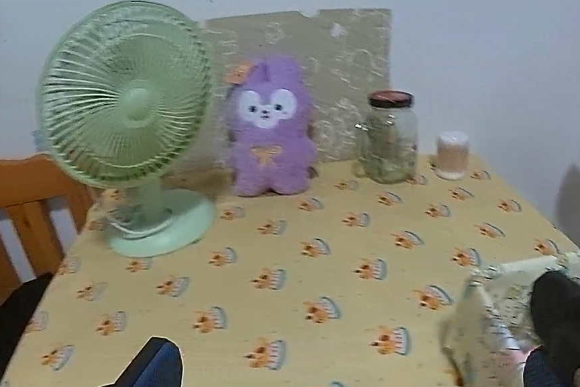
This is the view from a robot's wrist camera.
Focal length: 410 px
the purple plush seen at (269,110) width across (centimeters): 12.6
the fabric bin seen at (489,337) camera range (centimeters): 26.3
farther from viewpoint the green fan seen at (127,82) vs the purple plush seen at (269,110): purple plush
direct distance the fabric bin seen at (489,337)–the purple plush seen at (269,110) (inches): 18.8
